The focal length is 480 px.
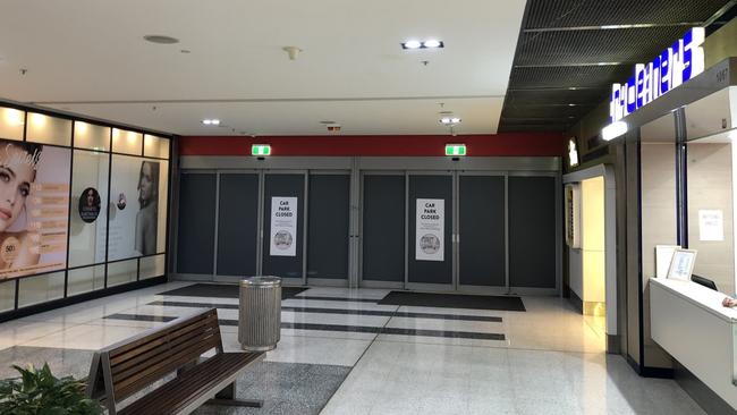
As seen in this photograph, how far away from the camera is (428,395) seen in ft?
13.4

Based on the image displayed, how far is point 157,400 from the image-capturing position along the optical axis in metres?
2.92

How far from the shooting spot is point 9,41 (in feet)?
14.3

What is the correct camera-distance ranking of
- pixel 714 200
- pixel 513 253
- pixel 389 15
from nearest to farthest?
1. pixel 389 15
2. pixel 714 200
3. pixel 513 253

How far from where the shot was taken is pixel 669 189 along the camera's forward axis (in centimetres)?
480

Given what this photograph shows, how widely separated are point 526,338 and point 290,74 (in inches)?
168

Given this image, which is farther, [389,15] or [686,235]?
[686,235]

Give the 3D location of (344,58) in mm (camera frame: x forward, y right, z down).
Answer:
(4734, -240, -1470)

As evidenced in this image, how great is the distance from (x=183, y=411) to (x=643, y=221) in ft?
14.8

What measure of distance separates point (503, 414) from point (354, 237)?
6256 millimetres

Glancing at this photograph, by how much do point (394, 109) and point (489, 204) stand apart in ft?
10.9

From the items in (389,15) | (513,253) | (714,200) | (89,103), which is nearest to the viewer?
(389,15)

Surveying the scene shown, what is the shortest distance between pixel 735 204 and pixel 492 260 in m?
4.95

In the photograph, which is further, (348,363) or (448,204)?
(448,204)

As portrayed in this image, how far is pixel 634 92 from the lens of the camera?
4.31 m

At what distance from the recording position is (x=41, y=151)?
7191mm

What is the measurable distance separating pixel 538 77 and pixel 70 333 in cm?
634

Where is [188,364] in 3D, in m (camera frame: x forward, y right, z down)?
(3.67, -1.37, 1.20)

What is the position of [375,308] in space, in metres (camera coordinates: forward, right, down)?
(7.68, 0.12, 1.62)

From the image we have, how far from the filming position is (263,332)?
516cm

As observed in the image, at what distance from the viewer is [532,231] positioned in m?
9.17

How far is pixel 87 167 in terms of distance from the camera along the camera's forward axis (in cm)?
812

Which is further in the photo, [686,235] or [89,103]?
[89,103]
